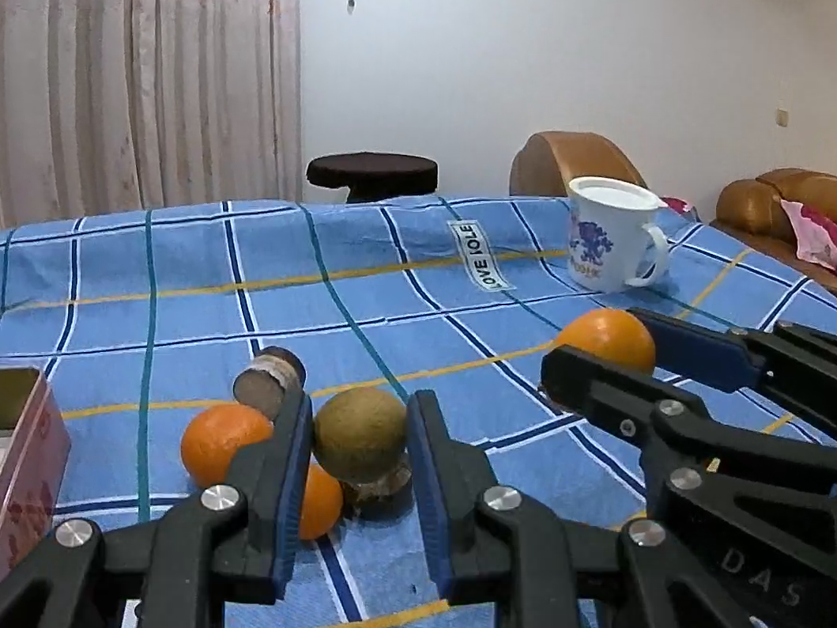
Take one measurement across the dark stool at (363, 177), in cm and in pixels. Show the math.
True size ≈ 57.9 cm
Edge pixels: (308, 180), (437, 173)
Size in pixels = √((437 - 308)² + (180 - 173)²) = 129 px
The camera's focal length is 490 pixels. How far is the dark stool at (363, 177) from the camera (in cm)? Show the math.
Distance = focal length × true size / size in pixels = 490 × 57.9 / 129 = 219.9 cm
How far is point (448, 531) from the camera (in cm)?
7.3
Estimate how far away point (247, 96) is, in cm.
206.5
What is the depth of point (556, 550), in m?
0.063
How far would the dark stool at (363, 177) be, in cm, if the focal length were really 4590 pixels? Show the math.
Distance = focal length × true size / size in pixels = 4590 × 57.9 / 129 = 2060.2 cm
